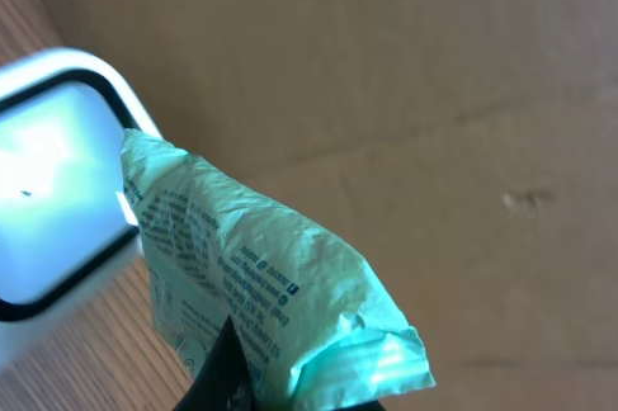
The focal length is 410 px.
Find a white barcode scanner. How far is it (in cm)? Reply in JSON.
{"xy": [5, 208], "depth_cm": 14.5}
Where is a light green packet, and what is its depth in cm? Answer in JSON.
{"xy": [259, 270], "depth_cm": 7.9}
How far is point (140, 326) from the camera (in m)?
0.253
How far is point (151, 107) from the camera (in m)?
0.271
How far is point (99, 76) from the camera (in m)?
0.171
